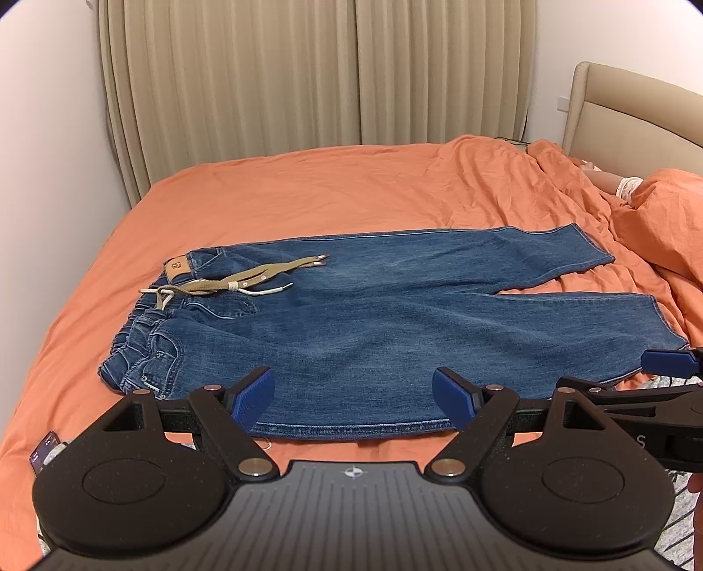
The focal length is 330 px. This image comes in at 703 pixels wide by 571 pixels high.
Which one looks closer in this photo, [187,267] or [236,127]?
[187,267]

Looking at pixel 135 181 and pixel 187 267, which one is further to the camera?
pixel 135 181

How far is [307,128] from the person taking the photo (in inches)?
61.57

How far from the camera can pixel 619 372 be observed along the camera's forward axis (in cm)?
35.2

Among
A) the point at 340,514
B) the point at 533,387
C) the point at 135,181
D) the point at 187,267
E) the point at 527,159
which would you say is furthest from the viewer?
the point at 135,181

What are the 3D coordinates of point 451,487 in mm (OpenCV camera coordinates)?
(19, 38, 55)

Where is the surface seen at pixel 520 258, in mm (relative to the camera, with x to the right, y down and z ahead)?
(340, -73, 606)

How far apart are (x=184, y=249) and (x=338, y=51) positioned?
1380 millimetres

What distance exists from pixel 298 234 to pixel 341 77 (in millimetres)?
1242

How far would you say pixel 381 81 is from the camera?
149.5 cm

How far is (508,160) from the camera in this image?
99.0 centimetres

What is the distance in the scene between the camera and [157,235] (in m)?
0.686

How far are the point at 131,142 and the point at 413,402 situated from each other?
1.809 m

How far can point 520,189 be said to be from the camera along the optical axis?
868 millimetres

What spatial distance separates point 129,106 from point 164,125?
24.7 centimetres

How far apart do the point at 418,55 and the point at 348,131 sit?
61.5 centimetres

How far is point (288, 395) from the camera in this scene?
1.251ft

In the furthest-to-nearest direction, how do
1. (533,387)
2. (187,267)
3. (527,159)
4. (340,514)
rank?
(527,159), (187,267), (533,387), (340,514)

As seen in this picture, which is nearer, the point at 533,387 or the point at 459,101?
the point at 533,387

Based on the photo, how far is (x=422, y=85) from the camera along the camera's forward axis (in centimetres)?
154.4

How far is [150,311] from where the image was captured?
0.436 meters

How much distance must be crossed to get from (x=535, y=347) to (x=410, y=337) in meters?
0.179

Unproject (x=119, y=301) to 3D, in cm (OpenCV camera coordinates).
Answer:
(-41.9, 1.3, 48.6)
